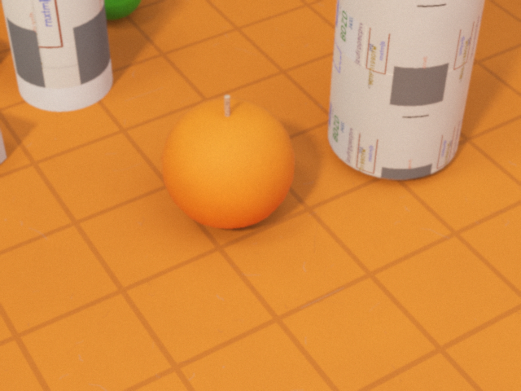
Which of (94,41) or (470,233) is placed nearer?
(470,233)

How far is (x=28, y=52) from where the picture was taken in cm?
51.3

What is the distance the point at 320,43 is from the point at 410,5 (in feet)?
0.530

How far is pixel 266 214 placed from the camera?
0.456m

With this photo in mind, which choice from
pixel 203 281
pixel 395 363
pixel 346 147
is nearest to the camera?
pixel 395 363

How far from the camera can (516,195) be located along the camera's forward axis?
49.1 centimetres

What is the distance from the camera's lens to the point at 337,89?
48.0 cm

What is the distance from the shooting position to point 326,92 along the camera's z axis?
1.802 feet

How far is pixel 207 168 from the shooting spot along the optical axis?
435 millimetres

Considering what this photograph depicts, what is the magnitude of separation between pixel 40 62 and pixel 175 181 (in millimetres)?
117

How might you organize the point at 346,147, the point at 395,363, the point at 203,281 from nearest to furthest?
1. the point at 395,363
2. the point at 203,281
3. the point at 346,147

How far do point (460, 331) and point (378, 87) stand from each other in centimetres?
11.3

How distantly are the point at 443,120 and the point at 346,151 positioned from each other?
5.0cm

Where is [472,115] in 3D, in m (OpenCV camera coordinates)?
(0.112, -0.042, 0.536)

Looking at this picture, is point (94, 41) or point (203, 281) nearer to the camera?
point (203, 281)

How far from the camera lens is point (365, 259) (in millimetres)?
459

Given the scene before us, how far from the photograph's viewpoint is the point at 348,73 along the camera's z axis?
1.524 ft

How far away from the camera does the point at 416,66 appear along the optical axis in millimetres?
444

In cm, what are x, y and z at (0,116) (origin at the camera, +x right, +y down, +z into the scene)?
(-13.6, -4.1, 53.2)

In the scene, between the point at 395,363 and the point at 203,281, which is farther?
the point at 203,281

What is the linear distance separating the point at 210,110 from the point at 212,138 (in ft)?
0.058

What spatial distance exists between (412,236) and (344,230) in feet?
0.102

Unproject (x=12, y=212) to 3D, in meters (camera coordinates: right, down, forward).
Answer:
(-0.117, 0.008, 0.480)
